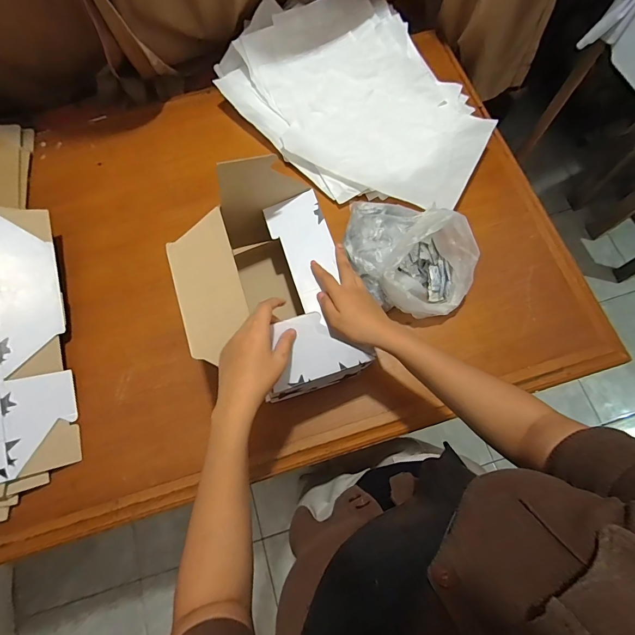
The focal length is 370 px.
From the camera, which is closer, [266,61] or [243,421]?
[243,421]

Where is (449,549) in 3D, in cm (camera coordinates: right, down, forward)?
(8.2, 14.3, 22.8)

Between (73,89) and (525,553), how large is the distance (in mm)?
1060

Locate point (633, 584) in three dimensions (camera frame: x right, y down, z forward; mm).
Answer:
(144, 121, 168)

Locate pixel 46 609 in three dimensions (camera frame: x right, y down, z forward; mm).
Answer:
(-815, 879, 1107)

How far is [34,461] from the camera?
1.803 ft

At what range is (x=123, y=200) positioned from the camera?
70.2 centimetres

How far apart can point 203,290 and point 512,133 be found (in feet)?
5.35

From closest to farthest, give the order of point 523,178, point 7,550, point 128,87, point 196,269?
1. point 196,269
2. point 7,550
3. point 523,178
4. point 128,87

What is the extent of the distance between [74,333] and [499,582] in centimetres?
66.5

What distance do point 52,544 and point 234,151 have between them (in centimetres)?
71.8

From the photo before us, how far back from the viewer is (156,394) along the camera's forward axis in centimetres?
59.6

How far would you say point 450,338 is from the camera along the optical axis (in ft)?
1.97

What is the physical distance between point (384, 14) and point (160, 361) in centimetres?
82.9

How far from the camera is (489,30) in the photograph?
0.73m

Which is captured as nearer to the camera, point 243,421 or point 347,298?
point 243,421

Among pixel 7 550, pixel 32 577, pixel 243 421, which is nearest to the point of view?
pixel 243 421

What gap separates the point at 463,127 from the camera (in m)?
0.66

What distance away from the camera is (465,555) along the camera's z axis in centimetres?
22.1

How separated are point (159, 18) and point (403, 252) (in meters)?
0.64

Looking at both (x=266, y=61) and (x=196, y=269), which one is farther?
(x=266, y=61)

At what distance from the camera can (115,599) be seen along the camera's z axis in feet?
3.63

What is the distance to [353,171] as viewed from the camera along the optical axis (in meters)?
0.67
